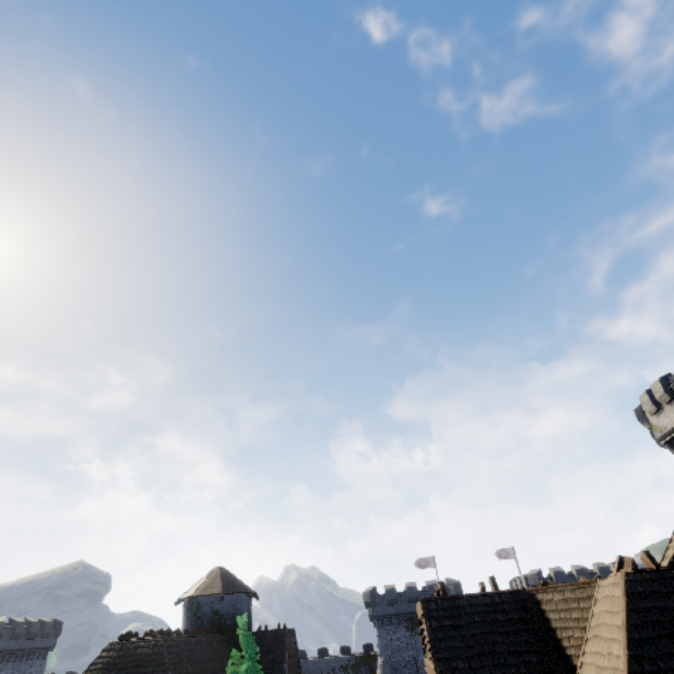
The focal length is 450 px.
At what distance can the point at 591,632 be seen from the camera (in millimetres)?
11027

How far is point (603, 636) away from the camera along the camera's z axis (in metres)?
10.3

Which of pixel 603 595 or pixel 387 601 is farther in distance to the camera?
pixel 387 601

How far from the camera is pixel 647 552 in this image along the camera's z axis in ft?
36.6

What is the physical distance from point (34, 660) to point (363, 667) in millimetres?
39620

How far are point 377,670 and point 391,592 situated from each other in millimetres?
8439

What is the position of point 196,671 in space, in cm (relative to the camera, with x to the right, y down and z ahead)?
(-806, 1904, 2447)

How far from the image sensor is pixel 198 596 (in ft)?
112

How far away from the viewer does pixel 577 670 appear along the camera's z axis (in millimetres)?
10882

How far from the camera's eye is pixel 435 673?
37.4 ft

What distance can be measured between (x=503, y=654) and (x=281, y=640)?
26.9m

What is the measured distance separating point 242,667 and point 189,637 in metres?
5.28

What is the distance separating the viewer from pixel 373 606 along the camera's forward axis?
176 feet

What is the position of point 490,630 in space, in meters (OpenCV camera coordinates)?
(4.12, 8.02, 12.18)

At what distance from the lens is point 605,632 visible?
33.8 feet

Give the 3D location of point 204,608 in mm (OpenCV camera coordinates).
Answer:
(-10297, 20953, 33465)

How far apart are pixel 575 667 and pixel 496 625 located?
6.48 feet

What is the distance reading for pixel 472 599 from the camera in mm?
13052

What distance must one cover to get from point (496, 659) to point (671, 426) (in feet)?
114
